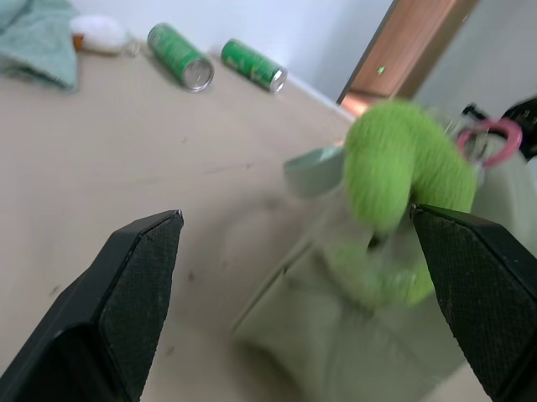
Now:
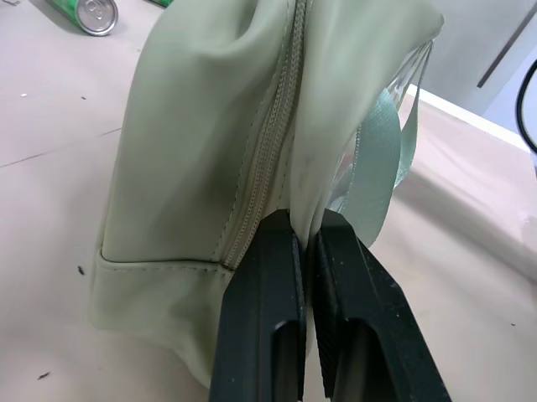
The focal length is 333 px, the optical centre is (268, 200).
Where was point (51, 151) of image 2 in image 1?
[164, 177]
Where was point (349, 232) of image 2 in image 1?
on the gripper
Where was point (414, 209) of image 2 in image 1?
hidden
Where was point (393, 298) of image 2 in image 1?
on the gripper
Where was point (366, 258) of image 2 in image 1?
on the gripper
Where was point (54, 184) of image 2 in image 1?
[168, 204]
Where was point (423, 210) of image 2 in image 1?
hidden
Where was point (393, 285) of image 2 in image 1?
on the gripper
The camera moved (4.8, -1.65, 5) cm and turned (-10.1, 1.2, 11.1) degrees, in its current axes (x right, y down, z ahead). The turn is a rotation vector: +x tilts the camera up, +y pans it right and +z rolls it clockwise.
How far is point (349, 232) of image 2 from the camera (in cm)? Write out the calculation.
Same point in image 1: it moves with the camera, so can't triangulate
Depth ≈ 7.4 cm
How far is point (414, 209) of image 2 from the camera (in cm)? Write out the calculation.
Same point in image 1: hidden, so can't triangulate
Depth ≈ 31.5 cm
